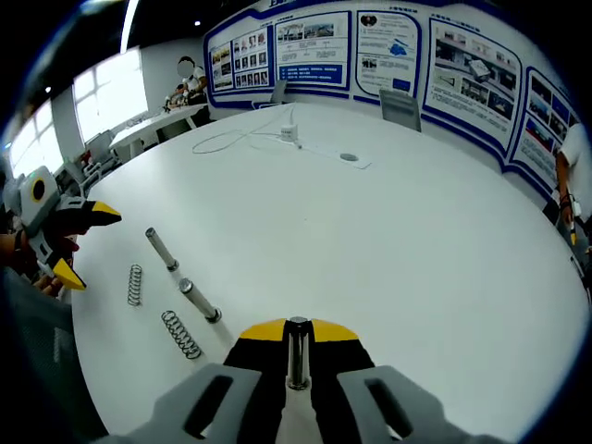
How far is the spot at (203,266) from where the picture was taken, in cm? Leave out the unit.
19.6
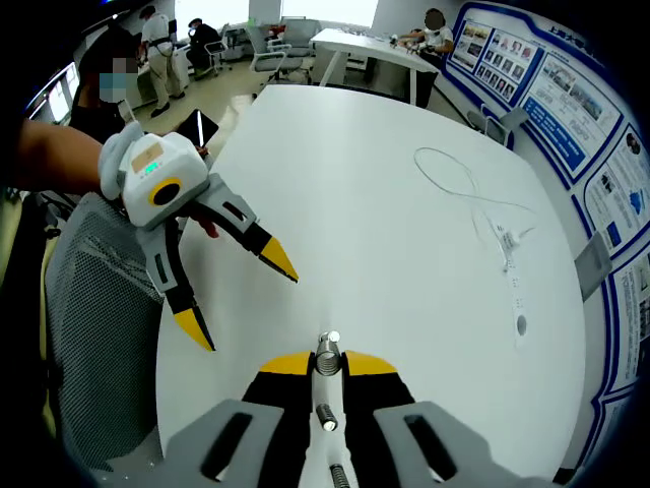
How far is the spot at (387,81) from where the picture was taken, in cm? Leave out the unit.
191.4
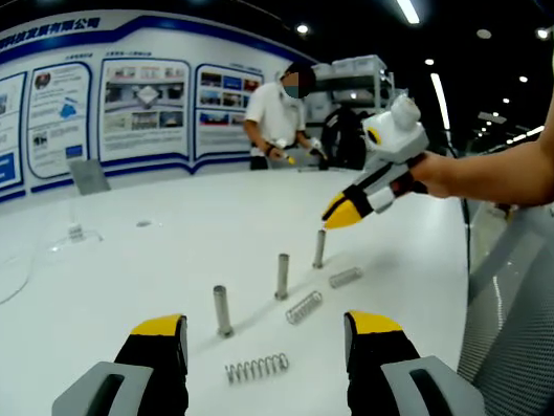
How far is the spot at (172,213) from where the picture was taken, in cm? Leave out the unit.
54.7
